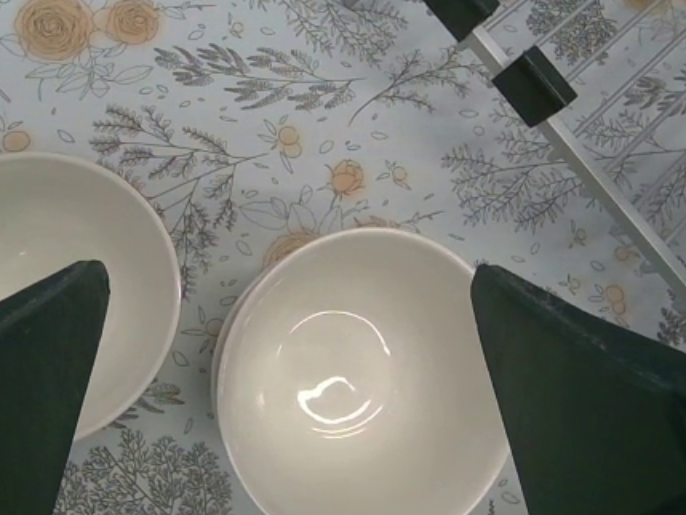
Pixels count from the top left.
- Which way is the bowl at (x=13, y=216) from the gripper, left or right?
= left
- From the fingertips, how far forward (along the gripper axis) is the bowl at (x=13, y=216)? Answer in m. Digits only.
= 0.102
